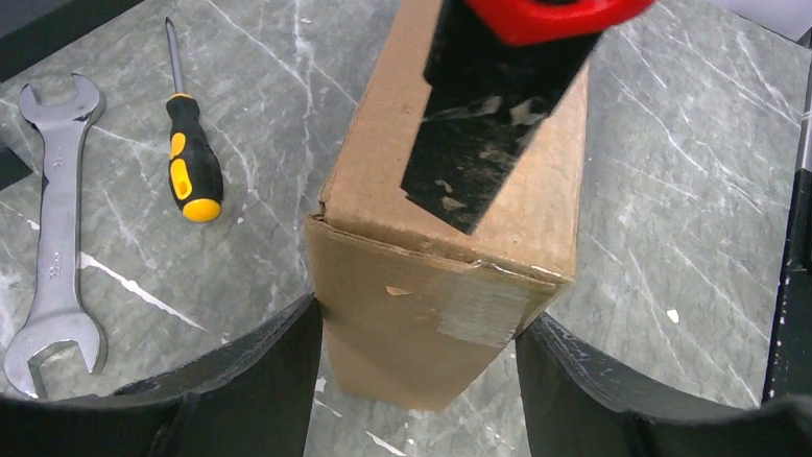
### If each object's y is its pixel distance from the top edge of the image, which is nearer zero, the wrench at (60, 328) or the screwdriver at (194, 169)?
the screwdriver

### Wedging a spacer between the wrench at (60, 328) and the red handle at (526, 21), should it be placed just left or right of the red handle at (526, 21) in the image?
left

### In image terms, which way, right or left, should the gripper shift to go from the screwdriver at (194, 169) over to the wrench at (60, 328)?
left

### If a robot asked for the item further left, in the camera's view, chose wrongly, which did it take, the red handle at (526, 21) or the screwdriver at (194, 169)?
the red handle

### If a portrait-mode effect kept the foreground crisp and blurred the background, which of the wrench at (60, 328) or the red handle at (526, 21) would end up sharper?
the red handle

